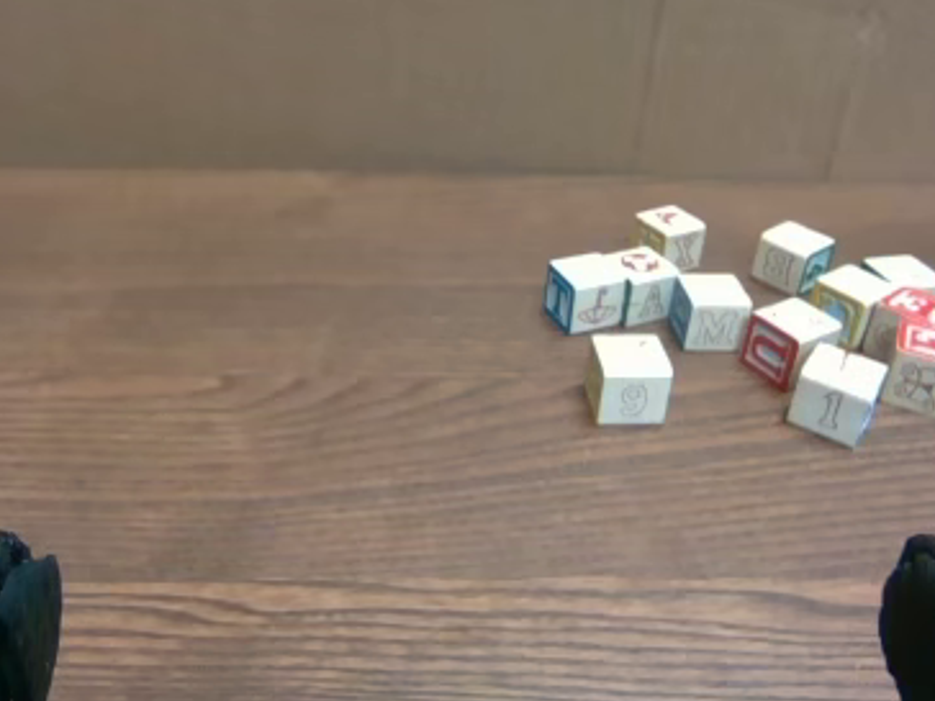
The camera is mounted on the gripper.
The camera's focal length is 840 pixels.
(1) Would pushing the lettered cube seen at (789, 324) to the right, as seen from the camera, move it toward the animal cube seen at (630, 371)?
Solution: no
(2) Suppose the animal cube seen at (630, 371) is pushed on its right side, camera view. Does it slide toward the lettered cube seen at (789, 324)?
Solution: no
